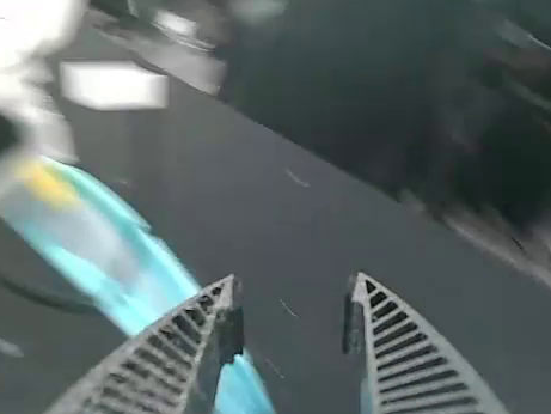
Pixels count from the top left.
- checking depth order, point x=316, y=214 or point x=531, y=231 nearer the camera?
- point x=316, y=214
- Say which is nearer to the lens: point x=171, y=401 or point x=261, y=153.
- point x=171, y=401
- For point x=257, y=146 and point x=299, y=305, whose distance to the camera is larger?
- point x=257, y=146
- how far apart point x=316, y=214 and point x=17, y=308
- 263 mm
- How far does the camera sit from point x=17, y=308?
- 397 mm
